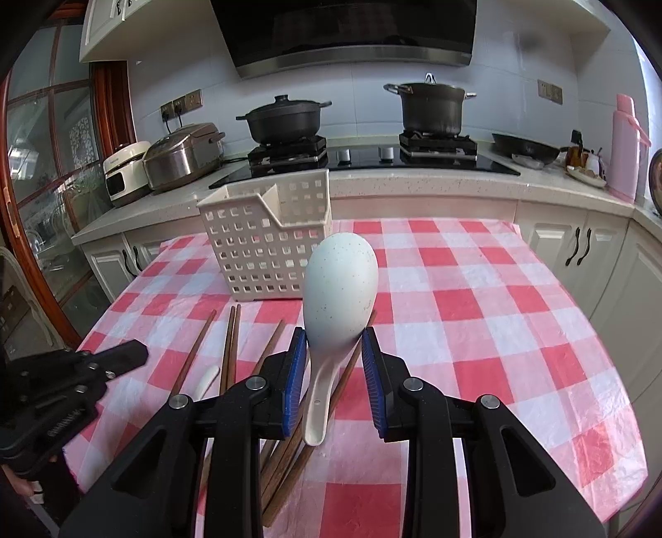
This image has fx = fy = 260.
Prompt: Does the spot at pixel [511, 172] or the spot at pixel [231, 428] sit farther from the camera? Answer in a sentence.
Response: Of the spot at pixel [511, 172] and the spot at pixel [231, 428], the more remote from the camera is the spot at pixel [511, 172].

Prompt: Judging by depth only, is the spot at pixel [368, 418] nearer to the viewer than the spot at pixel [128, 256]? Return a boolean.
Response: true

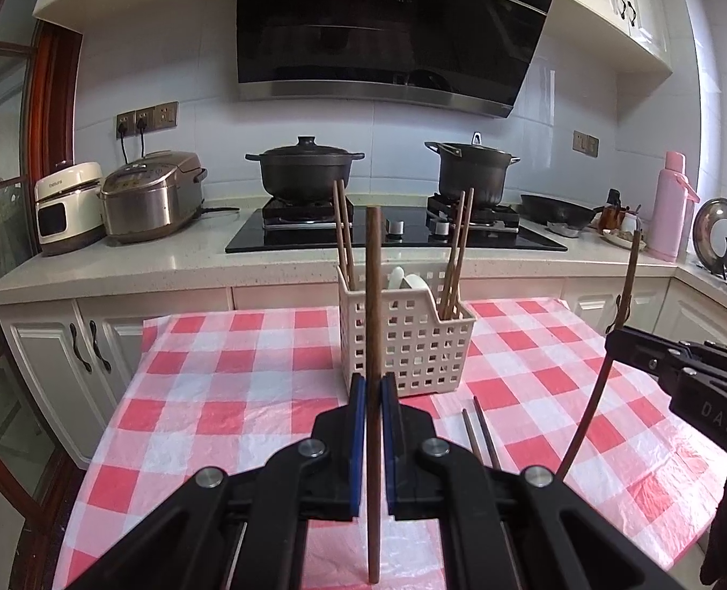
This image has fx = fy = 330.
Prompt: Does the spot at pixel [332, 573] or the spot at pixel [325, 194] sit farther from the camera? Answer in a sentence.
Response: Of the spot at pixel [332, 573] and the spot at pixel [325, 194], the more remote from the camera is the spot at pixel [325, 194].

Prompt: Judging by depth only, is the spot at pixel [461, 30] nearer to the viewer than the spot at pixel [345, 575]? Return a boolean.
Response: false

